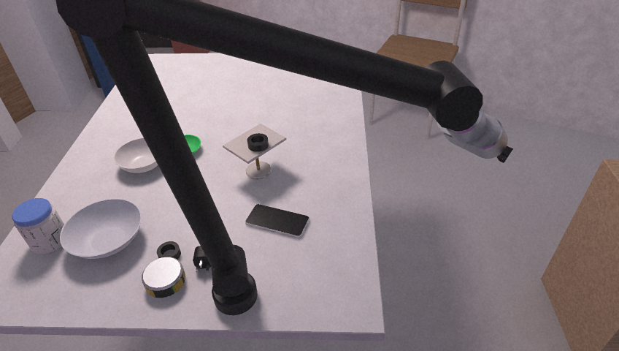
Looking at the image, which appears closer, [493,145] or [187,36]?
[187,36]

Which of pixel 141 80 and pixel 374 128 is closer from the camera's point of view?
pixel 141 80

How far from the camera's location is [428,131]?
2756 millimetres

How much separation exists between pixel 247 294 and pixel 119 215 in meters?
0.42

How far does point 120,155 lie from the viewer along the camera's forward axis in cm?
124.4

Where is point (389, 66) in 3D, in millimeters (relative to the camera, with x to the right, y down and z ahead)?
(103, -140, 575)

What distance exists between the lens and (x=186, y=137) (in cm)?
131.7

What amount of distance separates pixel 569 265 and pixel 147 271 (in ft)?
5.25

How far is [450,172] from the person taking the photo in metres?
2.56

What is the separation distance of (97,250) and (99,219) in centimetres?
9.0

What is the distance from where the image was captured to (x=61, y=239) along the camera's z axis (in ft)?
3.24

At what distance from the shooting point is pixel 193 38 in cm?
51.7

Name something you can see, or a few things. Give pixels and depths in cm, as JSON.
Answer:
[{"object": "can", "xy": [163, 277], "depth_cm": 92.0}, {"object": "bowl", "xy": [135, 156], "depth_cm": 127.2}, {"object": "plug", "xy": [201, 259], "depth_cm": 95.5}, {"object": "jar", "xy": [39, 225], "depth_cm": 96.8}]

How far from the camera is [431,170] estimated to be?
8.455ft

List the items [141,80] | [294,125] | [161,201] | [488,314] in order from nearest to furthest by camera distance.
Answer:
[141,80] < [161,201] < [294,125] < [488,314]

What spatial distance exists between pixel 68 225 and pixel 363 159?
75.7 cm

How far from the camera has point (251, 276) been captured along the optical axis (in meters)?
0.92

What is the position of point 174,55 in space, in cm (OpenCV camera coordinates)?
(-53.3, -47.3, 176.1)
